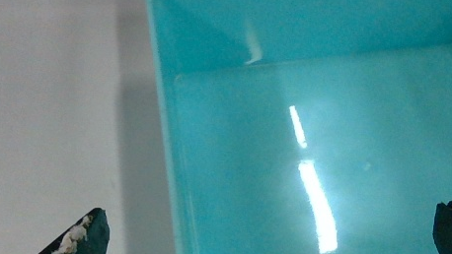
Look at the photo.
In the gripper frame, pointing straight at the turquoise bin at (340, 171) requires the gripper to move down.
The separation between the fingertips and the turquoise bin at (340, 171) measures 9.3 in.
